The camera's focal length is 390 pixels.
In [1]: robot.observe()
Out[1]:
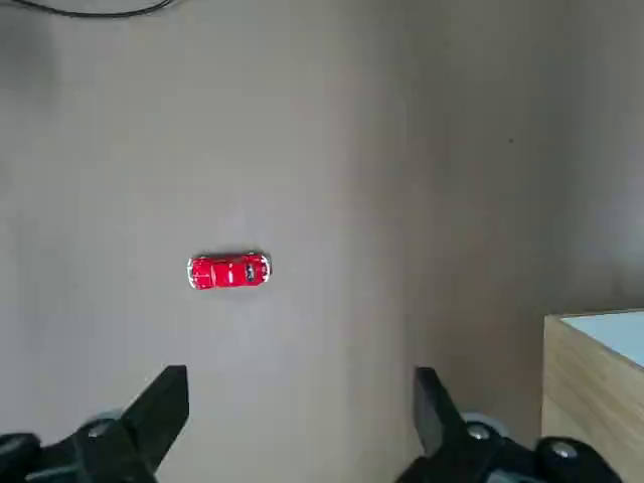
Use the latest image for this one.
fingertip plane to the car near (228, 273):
38.5 cm
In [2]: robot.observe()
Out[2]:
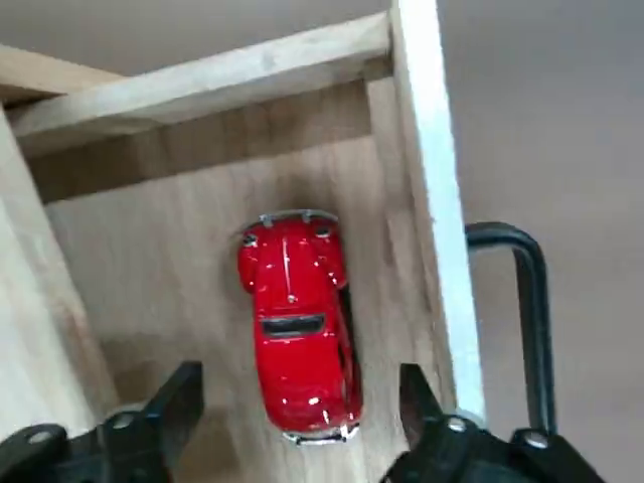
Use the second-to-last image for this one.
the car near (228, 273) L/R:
Left
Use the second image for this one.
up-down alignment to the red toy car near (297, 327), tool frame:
1.9 cm up
